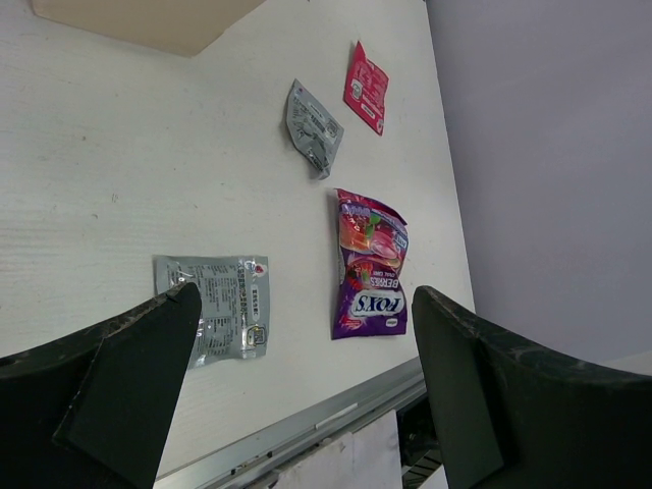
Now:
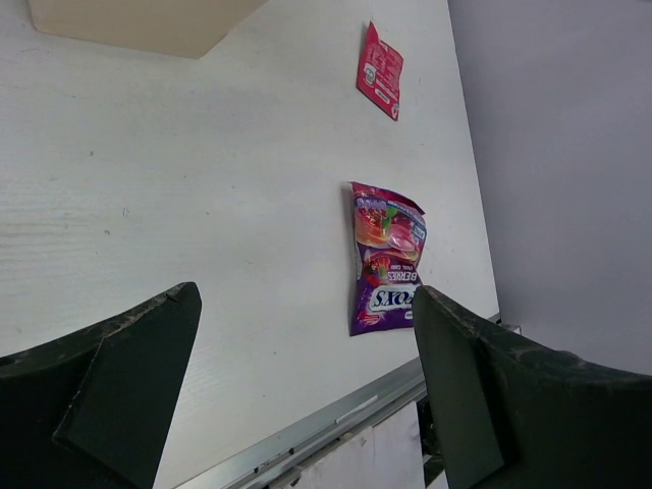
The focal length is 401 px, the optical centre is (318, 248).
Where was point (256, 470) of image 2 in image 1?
[233, 471]
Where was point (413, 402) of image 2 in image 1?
[393, 411]
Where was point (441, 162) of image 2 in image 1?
[423, 178]
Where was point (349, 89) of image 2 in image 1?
[337, 101]
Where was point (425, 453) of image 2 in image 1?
[404, 464]
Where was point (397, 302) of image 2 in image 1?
[379, 308]
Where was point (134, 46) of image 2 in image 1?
[132, 40]
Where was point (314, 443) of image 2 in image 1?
[293, 446]
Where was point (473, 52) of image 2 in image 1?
[453, 78]
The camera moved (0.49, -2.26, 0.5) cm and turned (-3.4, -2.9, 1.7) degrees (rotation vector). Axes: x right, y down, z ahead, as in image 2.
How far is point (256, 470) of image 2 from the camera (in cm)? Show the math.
Match in image 1: (233, 471)
Lens distortion: small
Without the rotation = (233, 471) rotated by (3.4, 2.9, -1.7) degrees = (262, 441)
Parallax in y = 441 − 470 = -29 px
Pixels from centre = 441 − 248 = 193 px
Depth = (focal length × move down − pixels from centre × move ahead) ÷ parallax = (401 × (-2.26) − 193 × 0.5) ÷ (-29) = (-906.26 − 96.5) ÷ (-29) = -1002.76 ÷ (-29) = 34.6 cm
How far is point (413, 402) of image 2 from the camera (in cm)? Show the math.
Match in image 1: (393, 411)
Lens distortion: small
Without the rotation = (393, 411) rotated by (3.4, 2.9, -1.7) degrees = (417, 383)
Parallax in y = 383 − 402 = -19 px
Pixels from centre = 383 − 248 = 135 px
Depth = (focal length × move down − pixels from centre × move ahead) ÷ parallax = (401 × (-2.26) − 135 × 0.5) ÷ (-19) = (-906.26 − 67.5) ÷ (-19) = -973.76 ÷ (-19) = 51.3 cm
